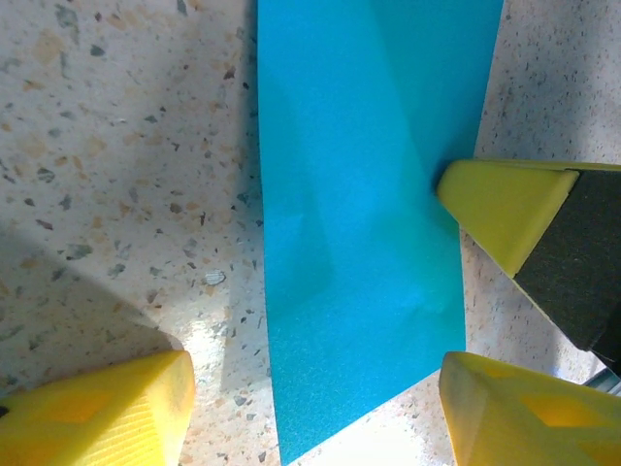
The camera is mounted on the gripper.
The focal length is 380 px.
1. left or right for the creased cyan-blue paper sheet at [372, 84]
right
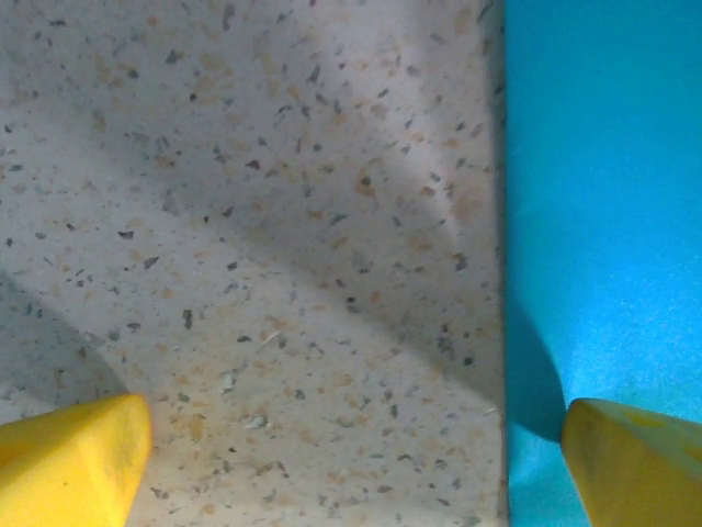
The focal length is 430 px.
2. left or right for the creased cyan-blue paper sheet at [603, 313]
right
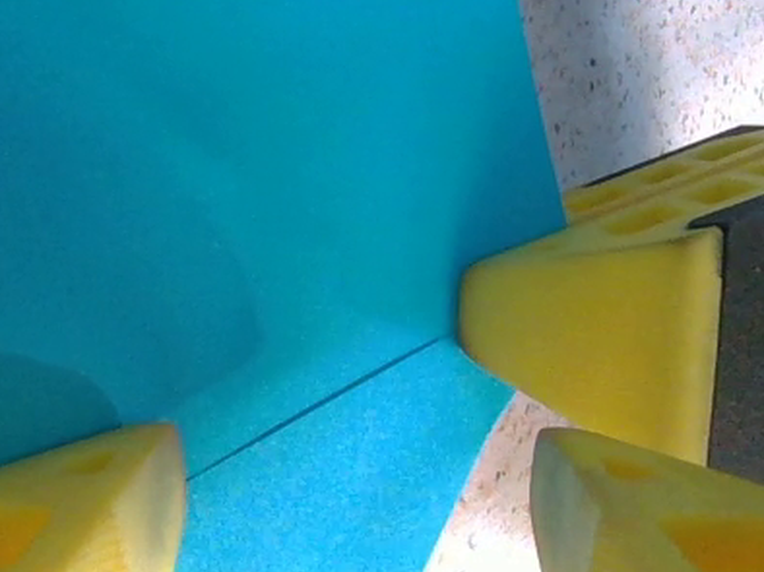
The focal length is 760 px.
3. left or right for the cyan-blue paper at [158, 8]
left
